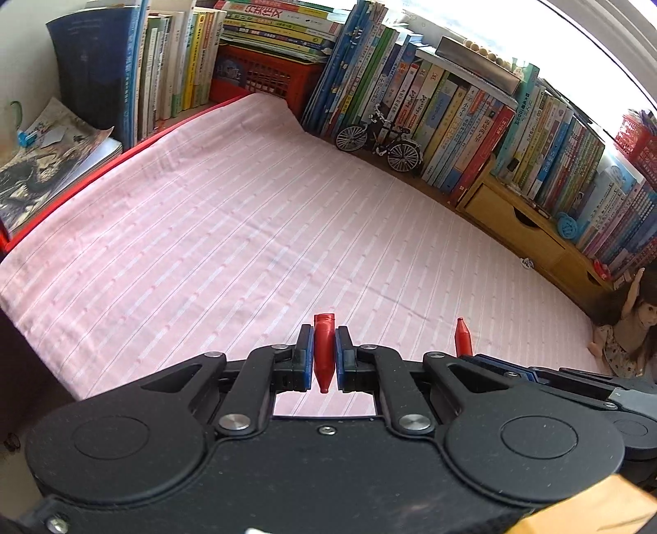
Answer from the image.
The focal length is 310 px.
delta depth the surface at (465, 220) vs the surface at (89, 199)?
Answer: 276 millimeters
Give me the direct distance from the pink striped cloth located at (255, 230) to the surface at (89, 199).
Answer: 227 millimeters
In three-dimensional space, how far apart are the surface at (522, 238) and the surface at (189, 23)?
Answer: 759 millimeters
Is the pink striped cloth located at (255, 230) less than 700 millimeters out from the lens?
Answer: yes
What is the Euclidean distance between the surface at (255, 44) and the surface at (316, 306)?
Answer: 509 millimeters
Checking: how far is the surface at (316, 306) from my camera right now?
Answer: 347 millimeters
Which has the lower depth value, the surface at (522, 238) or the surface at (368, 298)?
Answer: the surface at (368, 298)
